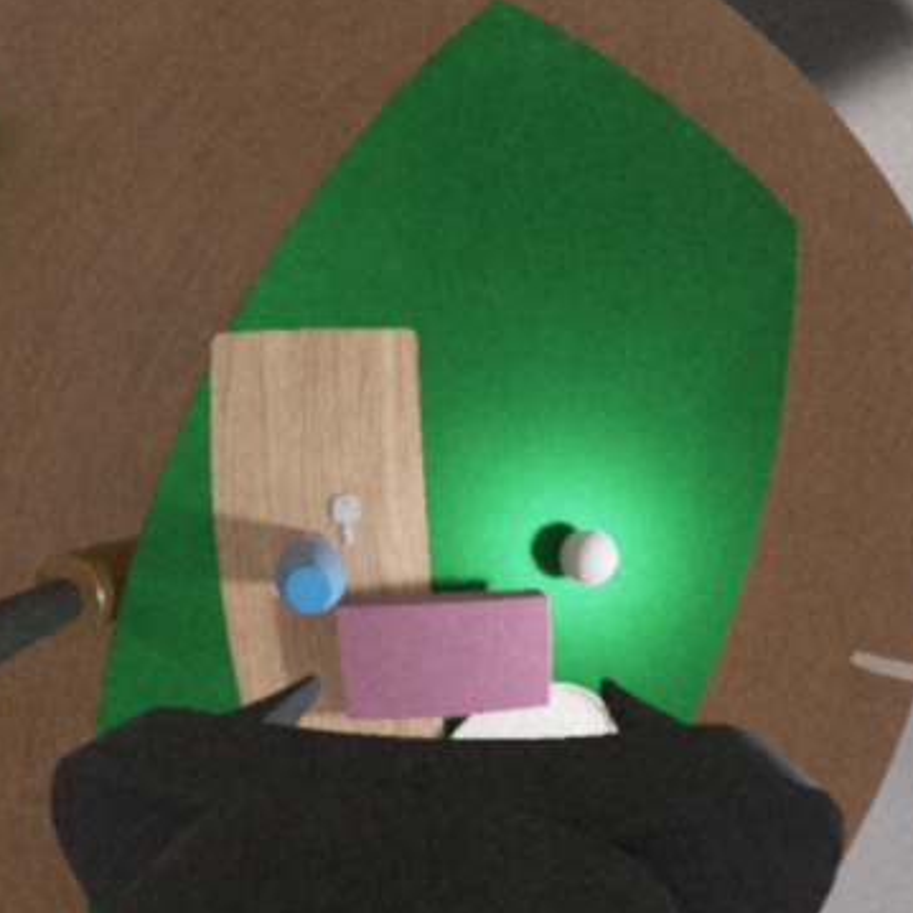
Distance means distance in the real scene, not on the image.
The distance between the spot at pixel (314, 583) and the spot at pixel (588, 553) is 29 cm.
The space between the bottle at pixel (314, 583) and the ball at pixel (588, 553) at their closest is 23 cm.
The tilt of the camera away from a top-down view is 18°.
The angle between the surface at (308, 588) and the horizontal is 0°.
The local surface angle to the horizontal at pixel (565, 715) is 1°.
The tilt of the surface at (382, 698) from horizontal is 13°.
